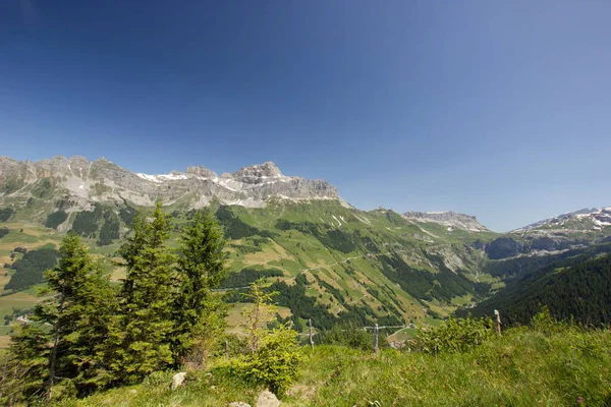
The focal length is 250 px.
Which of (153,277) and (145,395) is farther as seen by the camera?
(153,277)

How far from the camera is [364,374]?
8523 millimetres

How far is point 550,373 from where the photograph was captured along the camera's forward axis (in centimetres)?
534

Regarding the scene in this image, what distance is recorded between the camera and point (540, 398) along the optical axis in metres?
4.27

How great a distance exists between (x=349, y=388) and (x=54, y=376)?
110 ft

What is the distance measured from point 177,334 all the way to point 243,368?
1888 cm

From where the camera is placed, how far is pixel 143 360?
22500mm

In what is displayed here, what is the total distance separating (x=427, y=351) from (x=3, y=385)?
28.0 metres

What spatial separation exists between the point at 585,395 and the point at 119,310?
31469mm

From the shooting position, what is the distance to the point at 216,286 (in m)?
28.3

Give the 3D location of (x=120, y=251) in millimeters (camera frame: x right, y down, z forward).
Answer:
(-19148, 5011, 25703)

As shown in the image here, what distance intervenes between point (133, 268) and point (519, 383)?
28.8 m

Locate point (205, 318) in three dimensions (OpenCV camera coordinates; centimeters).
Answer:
(-943, 1087, 2333)

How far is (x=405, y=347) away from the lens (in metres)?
15.7

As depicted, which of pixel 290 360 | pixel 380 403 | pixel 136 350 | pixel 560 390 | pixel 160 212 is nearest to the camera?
pixel 560 390

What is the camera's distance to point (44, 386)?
81.0 feet

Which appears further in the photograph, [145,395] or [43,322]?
[43,322]

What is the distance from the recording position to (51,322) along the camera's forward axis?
2503 cm

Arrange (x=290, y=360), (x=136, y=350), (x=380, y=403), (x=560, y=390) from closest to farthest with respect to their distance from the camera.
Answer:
(x=560, y=390), (x=380, y=403), (x=290, y=360), (x=136, y=350)

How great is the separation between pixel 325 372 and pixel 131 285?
75.3 feet

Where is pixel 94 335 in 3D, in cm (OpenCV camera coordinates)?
(-2152, 1343, 2527)

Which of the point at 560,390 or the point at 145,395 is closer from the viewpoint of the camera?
the point at 560,390

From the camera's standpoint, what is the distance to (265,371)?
31.7ft
